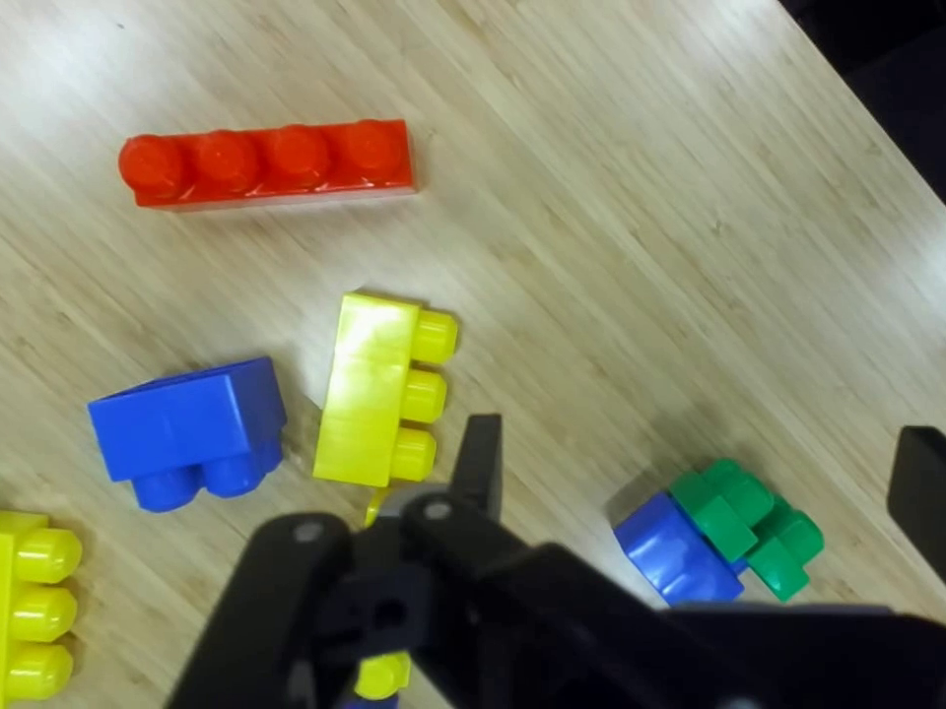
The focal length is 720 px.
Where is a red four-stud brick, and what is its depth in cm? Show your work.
Location: (266, 165)
Edge pixels: (120, 176), (412, 156)
Apparent span = √((412 − 120)² + (176 − 156)²) = 293 px
Physical span ≈ 12.6 cm
Distance = focal length × physical span ÷ apparent span = 720 × 12.6 ÷ 293 = 31.0 cm
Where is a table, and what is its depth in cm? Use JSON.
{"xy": [632, 246], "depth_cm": 39.4}
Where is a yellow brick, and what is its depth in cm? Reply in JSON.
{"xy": [365, 388], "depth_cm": 36.2}
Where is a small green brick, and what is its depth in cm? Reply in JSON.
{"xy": [732, 516], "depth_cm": 34.8}
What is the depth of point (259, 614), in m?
0.088
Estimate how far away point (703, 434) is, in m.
0.411
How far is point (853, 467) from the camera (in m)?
0.423
